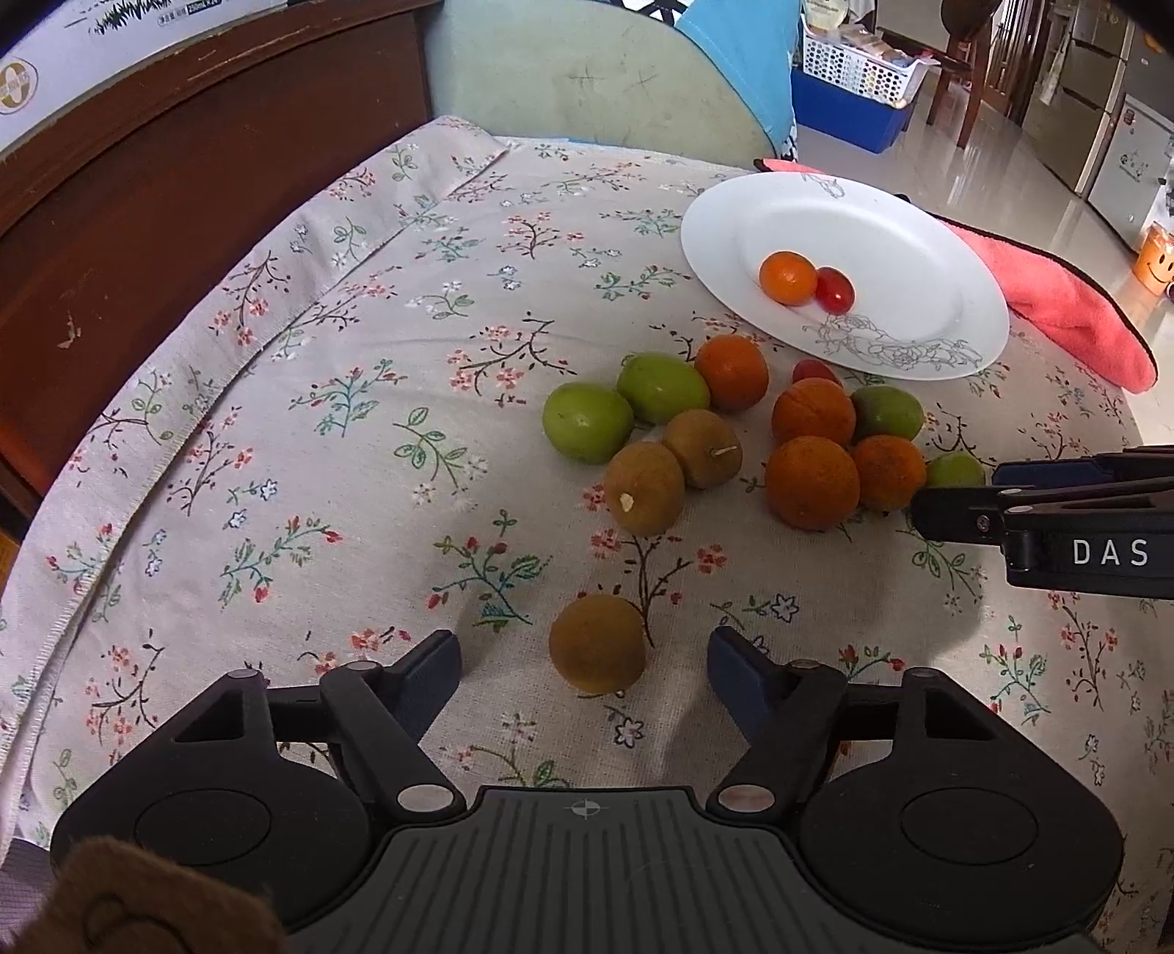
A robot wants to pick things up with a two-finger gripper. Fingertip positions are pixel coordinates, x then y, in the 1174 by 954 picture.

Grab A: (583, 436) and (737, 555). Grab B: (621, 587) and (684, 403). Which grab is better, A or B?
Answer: A

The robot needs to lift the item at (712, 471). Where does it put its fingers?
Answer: [[563, 538], [751, 435]]

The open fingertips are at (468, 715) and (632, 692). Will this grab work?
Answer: No

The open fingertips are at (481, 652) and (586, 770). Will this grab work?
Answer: No

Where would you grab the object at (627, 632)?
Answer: [[516, 660], [677, 645]]

